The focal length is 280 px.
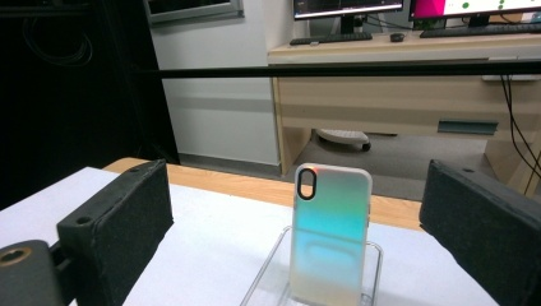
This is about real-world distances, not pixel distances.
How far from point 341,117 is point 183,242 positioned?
3.955ft

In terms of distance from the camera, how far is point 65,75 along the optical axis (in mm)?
1289

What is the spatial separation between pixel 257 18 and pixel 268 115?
50.6 cm

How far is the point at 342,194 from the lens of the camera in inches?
10.30

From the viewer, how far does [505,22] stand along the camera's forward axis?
51.14 inches

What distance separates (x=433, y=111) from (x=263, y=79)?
0.839 metres

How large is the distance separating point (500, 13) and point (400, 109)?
2.007ft

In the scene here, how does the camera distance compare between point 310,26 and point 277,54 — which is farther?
point 310,26

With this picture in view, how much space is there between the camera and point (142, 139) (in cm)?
160.9

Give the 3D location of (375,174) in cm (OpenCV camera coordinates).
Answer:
(63.5, 12.9, 165.7)

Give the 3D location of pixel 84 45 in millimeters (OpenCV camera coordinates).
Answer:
(-899, -522, 1337)

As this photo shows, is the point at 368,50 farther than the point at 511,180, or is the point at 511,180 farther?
the point at 511,180

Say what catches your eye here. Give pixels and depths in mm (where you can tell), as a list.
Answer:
- clear tray [271,278]
- phone case [331,235]: 272 mm
- wooden desk [407,96]: 1264 mm

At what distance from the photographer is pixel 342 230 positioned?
0.267 metres

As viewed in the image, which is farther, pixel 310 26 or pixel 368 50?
pixel 310 26

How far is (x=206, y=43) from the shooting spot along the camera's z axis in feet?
4.960

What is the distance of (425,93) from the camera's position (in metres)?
1.228

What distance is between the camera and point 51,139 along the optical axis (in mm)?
1254
